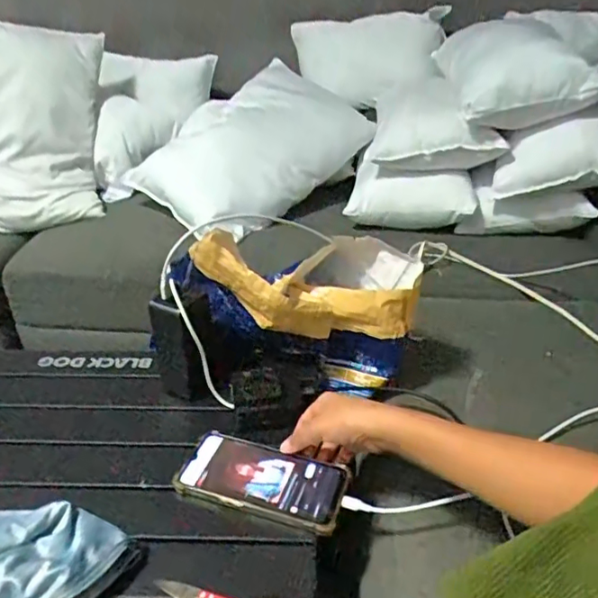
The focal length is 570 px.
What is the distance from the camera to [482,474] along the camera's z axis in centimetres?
45.9

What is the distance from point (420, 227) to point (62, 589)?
947 mm

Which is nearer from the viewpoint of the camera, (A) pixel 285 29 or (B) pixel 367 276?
(B) pixel 367 276

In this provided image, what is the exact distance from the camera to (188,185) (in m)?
1.194

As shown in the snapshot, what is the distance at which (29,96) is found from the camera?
47.22 inches

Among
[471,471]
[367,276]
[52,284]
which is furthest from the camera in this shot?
[52,284]

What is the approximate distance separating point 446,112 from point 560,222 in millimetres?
334

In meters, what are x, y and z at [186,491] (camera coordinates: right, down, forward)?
(-0.112, 0.192, 0.564)

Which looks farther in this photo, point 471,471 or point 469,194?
point 469,194

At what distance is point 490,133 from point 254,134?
48.8cm

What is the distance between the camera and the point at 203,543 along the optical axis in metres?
0.520

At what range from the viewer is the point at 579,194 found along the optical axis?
3.562ft

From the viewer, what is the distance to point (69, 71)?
47.87 inches

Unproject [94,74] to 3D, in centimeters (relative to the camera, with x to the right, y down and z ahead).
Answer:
(-46.2, -50.7, 127.6)

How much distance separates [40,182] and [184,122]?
1.506ft

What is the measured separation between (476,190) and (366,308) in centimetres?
59.7

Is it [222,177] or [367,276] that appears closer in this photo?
[367,276]

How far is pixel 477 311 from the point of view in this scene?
1.008 m

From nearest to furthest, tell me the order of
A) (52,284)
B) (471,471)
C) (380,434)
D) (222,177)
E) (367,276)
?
1. (471,471)
2. (380,434)
3. (367,276)
4. (52,284)
5. (222,177)

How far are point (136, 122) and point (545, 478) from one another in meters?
1.200

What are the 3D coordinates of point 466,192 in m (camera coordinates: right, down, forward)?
(0.336, -0.213, 1.131)

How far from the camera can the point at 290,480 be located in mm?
567

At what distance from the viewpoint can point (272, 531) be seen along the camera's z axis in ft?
1.741
